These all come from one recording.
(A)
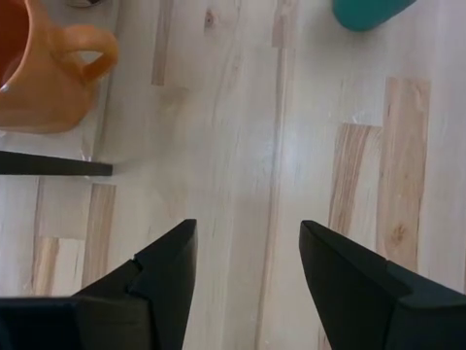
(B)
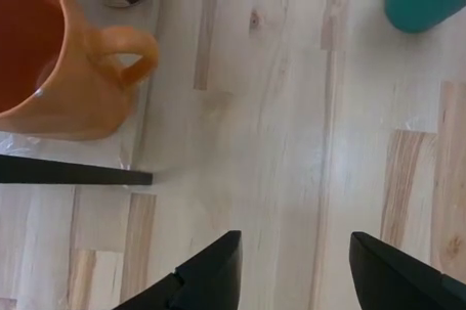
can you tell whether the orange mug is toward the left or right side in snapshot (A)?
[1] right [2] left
2
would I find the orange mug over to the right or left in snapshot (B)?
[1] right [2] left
2
